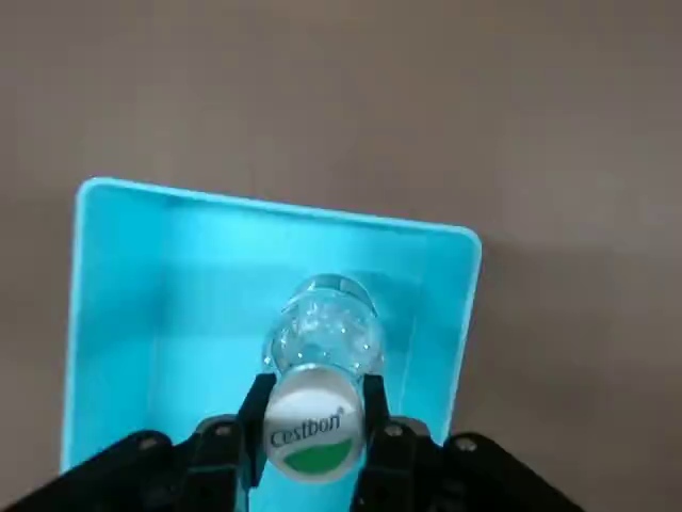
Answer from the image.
Input: Range to the surface at (118, 383) in centimeters? No need to be exact. Tell me briefly.
Output: Around 30 centimetres.
Input: Range to the surface at (461, 425) in centimeters? No need to be exact. Tell me briefly.
Output: Around 37 centimetres.
Input: Range to the surface at (371, 348) in centimeters? No need to be exact. Tell me briefly.
Output: Around 18 centimetres.
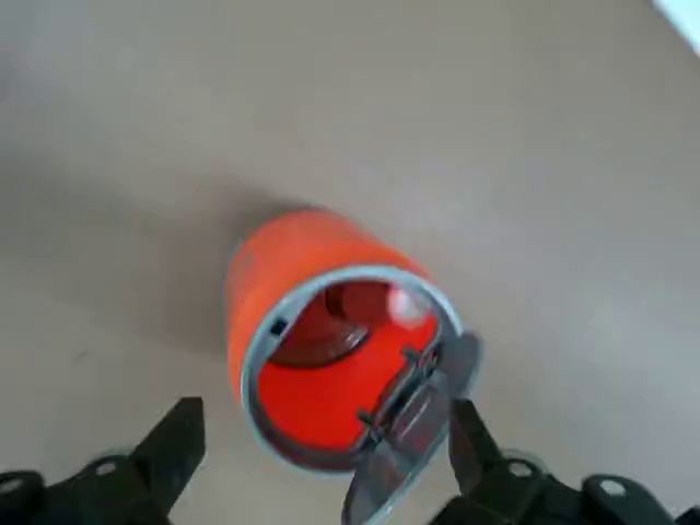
Input: Range to the surface at (435, 27) in centimeters? No need to be exact. Tell me briefly.
Output: Around 45 centimetres.
Input: Range to the surface at (681, 202) in centimeters? No need to be exact. Tell me briefly.
Output: Around 59 centimetres.
Input: Range to the surface at (397, 97) in centimeters? No need to be exact. Tell me briefly.
Output: Around 46 centimetres.
